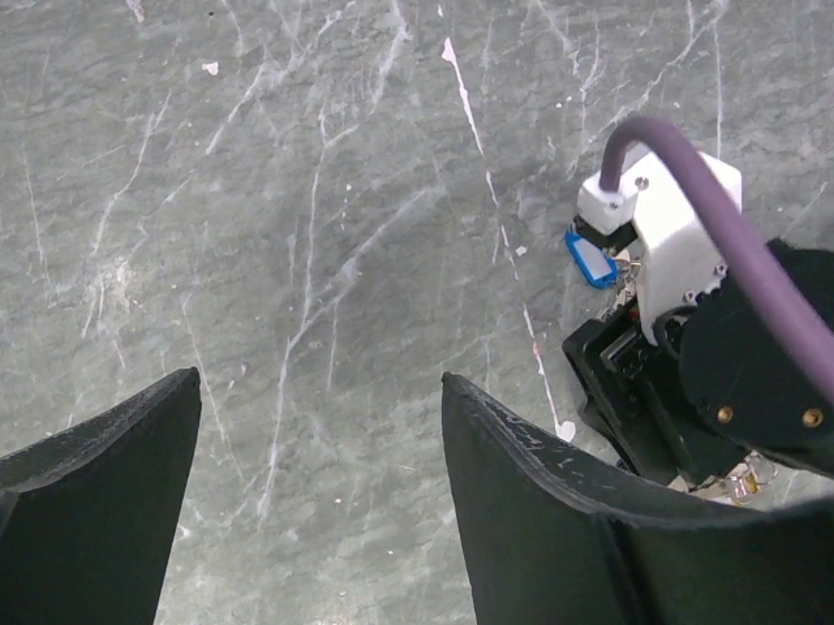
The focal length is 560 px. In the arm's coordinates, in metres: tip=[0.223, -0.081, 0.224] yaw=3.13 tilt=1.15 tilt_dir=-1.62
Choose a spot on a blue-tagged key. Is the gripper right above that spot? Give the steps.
Blue-tagged key: pixel (602, 276)
Going straight down, the gripper lands at: (306, 430)
Error right in the picture: about 0.201 m
Error up in the picture: about 0.106 m
Picture right, in the arm's axes = (cos(yaw), sin(yaw)) = (cos(3.13), sin(3.13)) = (-1.000, 0.012)
Picture up, in the arm's axes = (-sin(yaw), cos(yaw)) = (-0.012, -1.000)
Move = error right * picture right + error up * picture up = 0.201 * (-1.000, 0.012) + 0.106 * (-0.012, -1.000) = (-0.202, -0.104) m
Goal = tip + move = (0.223, -0.081) + (-0.202, -0.104) = (0.021, -0.185) m
Distance to move = sqrt((-0.202)^2 + (-0.104)^2) = 0.227 m
Lined up (within 0.02 m)? 0.227 >= 0.02, so no
